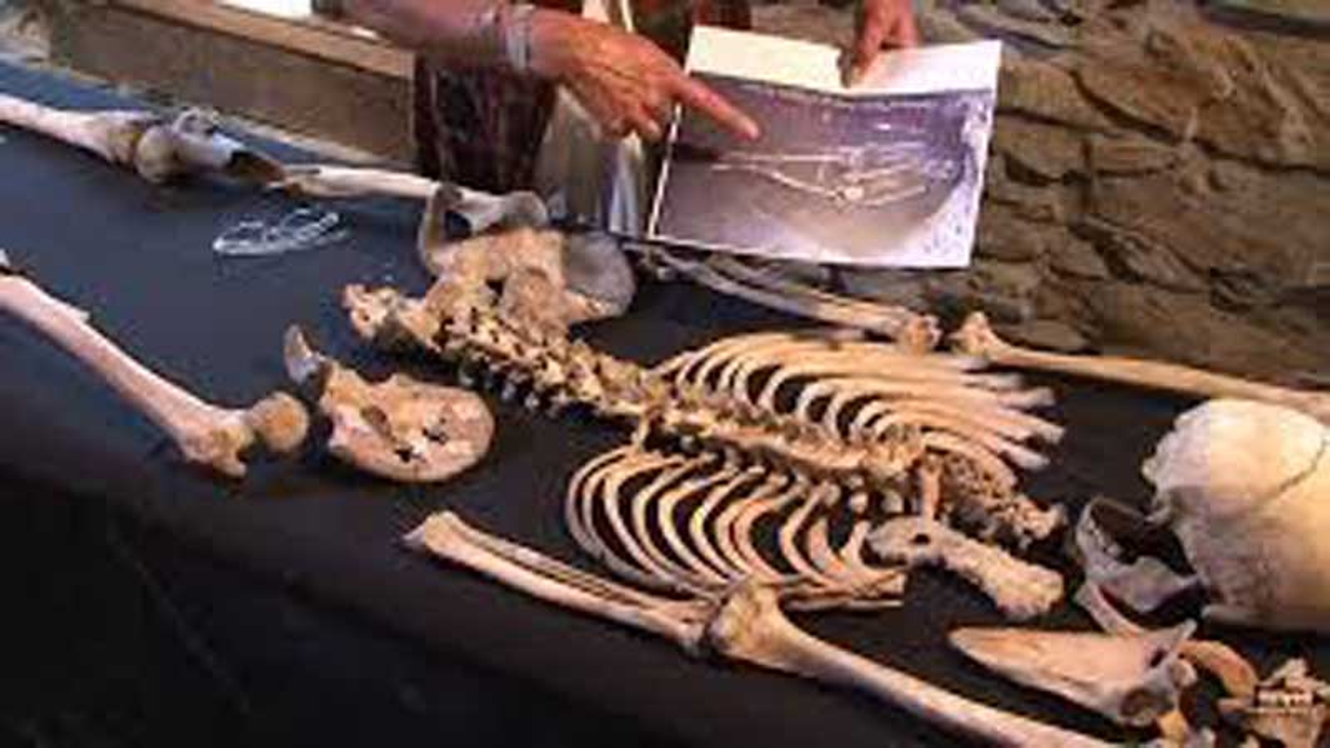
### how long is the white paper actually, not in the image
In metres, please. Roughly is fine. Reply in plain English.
About 0.3 metres, I think.

